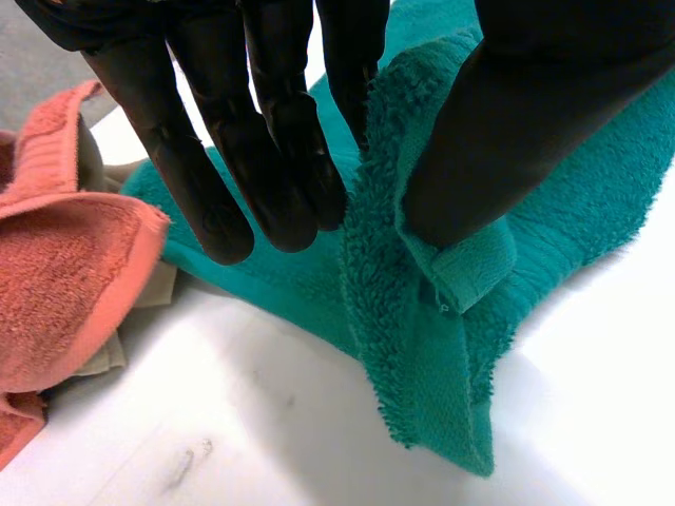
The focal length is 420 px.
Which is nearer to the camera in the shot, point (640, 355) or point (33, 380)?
point (640, 355)

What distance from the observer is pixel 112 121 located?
56.5 centimetres

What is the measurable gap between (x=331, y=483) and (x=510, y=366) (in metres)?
0.075

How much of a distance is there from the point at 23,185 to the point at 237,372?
14.4 centimetres

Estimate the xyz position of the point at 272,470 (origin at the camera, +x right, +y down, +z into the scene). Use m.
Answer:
(-0.025, 0.081, 0.156)

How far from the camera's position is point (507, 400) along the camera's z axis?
0.140 m

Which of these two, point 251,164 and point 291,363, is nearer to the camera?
point 251,164

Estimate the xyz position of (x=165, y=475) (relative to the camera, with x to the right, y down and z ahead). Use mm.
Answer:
(-73, 93, 173)

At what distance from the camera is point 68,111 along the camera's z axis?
0.726 feet

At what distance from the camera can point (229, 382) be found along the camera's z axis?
0.189m

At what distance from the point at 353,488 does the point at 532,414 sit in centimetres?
6.5

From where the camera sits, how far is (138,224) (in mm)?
196

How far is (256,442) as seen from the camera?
0.544ft

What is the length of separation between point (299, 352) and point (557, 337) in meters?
0.104

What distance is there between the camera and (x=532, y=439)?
0.131 m

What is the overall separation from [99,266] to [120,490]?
101 mm

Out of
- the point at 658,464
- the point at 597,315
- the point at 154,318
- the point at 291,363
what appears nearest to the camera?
the point at 658,464

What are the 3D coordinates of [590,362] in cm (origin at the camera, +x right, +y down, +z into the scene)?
(8.5, 3.6, 13.9)

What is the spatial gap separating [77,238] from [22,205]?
0.084 ft

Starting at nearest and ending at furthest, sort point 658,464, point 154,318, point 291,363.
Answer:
1. point 658,464
2. point 291,363
3. point 154,318

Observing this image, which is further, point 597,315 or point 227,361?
point 227,361

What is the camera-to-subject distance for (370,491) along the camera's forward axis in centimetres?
13.8

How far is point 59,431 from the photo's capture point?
21.4cm
